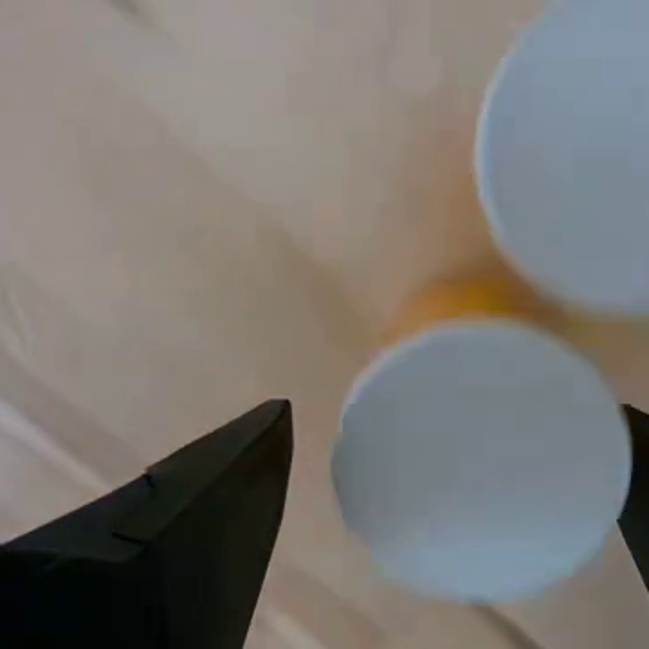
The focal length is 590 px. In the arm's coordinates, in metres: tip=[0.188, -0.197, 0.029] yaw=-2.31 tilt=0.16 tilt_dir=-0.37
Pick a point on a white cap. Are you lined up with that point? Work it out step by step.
White cap: at (482, 458)
Going straight down, the gripper lands at: (458, 430)
Error right in the picture ≈ 0.003 m
Error up in the picture ≈ 0.003 m
Picture right, in the arm's axes = (cos(yaw), sin(yaw)) = (cos(-2.31), sin(-2.31)) = (-0.674, -0.739)
Picture up, in the arm's axes = (-sin(yaw), cos(yaw)) = (0.739, -0.674)
Move = error right × picture right + error up × picture up = 0.003 × (-0.674, -0.739) + 0.003 × (0.739, -0.674) = (0.000, -0.004) m
Goal = tip + move = (0.188, -0.197) + (0.000, -0.004) = (0.188, -0.201) m
Distance to move = √(0.000² + (-0.004)²) = 0.004 m
Lined up (within 0.02 m)? 0.004 < 0.02, so yes
